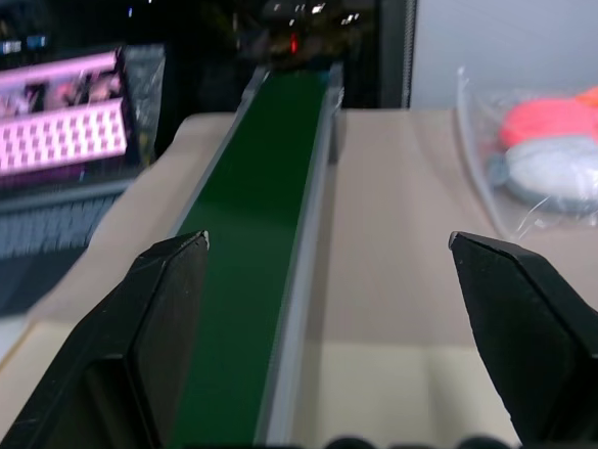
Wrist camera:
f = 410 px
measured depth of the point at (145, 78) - 0.814 metres
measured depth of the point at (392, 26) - 0.638 metres
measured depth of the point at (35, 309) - 0.305 metres
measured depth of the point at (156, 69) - 0.808 metres
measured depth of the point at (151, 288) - 0.071 metres
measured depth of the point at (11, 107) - 0.577 metres
